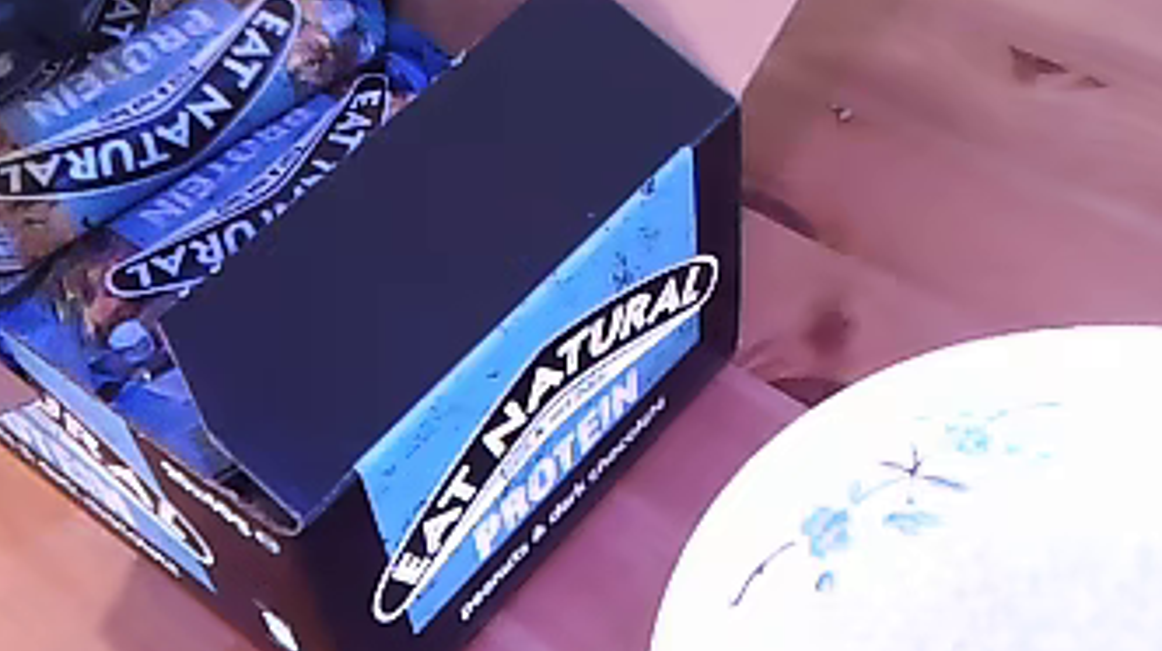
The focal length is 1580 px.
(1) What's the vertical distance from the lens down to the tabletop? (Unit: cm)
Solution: 32.6
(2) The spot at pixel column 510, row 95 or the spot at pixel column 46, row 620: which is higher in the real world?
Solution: spot at pixel column 510, row 95
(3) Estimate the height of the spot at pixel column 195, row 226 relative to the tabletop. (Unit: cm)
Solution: 6.0
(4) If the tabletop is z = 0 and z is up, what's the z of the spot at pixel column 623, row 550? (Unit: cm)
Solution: 0.0
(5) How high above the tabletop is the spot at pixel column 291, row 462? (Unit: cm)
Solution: 9.2
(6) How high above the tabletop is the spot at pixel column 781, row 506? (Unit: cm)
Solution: 2.7
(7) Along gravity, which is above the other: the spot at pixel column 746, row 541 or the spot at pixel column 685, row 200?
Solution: spot at pixel column 685, row 200
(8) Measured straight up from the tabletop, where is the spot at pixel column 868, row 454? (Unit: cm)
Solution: 2.4
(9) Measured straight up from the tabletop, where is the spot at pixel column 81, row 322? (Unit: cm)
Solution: 5.8
